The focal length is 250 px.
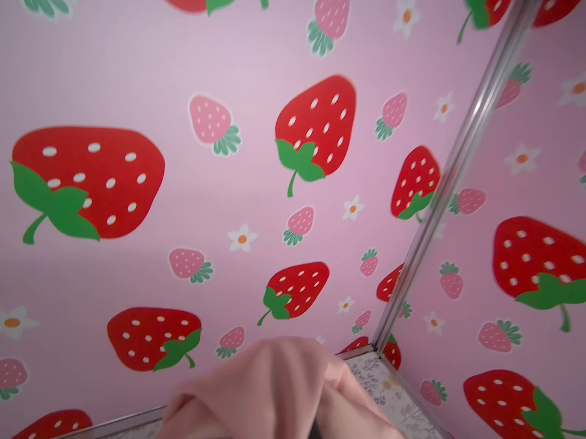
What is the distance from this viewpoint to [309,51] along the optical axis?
16.45 inches

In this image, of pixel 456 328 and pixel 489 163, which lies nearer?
pixel 489 163

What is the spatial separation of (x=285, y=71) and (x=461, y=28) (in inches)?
15.74

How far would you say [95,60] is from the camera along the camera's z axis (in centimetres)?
31.0

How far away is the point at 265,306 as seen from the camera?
1.974ft

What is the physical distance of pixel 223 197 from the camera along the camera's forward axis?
17.61 inches

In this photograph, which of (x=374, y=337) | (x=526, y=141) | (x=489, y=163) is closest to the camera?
(x=526, y=141)

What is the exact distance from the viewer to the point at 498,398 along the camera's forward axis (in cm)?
59.0

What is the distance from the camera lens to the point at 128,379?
507 mm

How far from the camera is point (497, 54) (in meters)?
0.59

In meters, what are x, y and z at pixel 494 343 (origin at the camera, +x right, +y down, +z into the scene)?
(0.484, 0.280, 0.598)

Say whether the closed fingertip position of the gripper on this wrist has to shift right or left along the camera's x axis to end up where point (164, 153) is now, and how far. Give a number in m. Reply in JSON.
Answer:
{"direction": "left", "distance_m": 0.196}

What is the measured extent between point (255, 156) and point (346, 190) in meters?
0.23

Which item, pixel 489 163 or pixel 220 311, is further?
pixel 489 163

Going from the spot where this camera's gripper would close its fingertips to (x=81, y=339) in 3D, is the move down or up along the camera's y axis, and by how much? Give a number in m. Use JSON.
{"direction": "down", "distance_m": 0.154}

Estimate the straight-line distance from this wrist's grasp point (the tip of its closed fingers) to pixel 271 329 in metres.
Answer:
0.60

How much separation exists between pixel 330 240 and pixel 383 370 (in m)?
0.48

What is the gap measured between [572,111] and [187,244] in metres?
0.77

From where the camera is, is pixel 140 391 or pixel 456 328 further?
pixel 456 328

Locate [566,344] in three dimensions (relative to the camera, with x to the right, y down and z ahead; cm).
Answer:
(53.8, 23.1, 49.8)

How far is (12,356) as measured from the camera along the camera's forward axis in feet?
1.27

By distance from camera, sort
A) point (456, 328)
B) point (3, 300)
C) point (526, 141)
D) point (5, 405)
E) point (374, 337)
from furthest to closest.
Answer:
point (374, 337), point (456, 328), point (526, 141), point (5, 405), point (3, 300)

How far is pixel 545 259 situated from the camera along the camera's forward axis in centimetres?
52.7

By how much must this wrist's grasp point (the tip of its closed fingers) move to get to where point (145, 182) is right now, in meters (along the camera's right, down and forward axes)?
(-0.229, -0.110, 0.292)

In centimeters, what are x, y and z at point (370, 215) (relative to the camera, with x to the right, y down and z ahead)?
(19.6, -0.6, 63.7)

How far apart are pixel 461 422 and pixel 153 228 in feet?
2.92

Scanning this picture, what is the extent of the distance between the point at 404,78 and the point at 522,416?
73.4 cm
